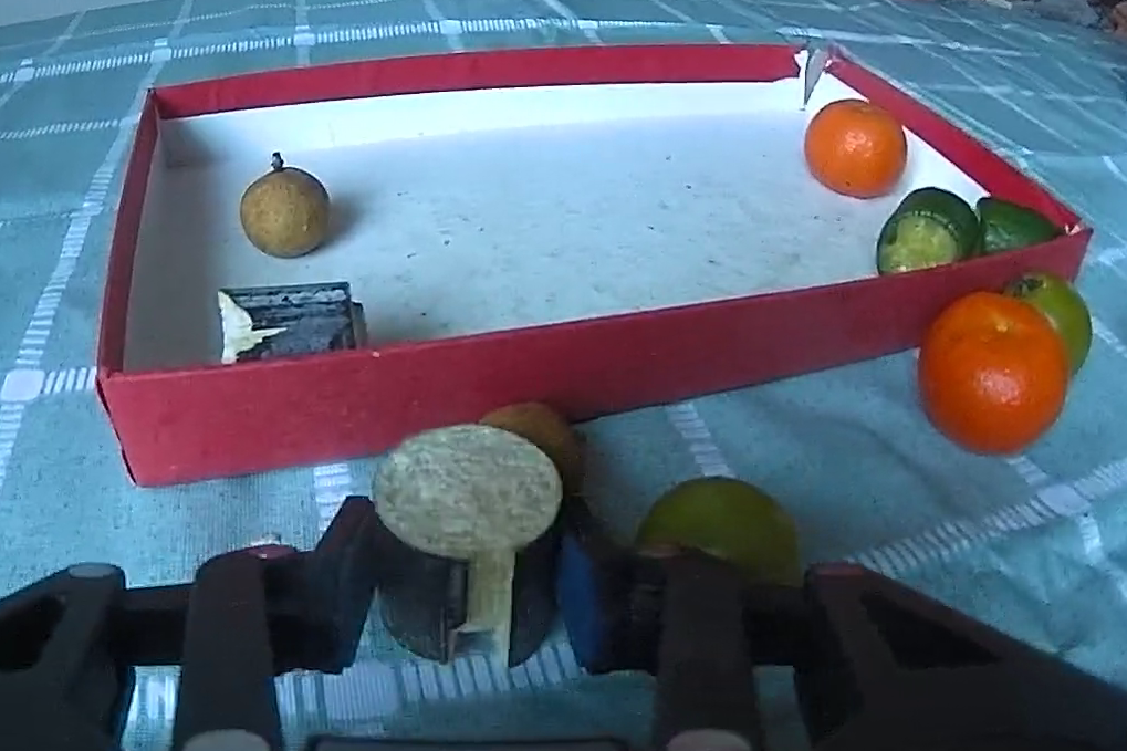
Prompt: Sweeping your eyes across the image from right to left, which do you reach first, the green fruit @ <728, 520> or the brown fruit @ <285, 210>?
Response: the green fruit

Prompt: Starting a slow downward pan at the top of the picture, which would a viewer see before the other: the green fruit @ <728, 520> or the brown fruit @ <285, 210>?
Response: the brown fruit

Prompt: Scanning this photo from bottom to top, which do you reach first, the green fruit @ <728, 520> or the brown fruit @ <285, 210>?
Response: the green fruit

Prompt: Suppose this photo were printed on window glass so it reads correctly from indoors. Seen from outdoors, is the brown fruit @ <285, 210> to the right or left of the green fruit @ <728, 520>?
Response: right

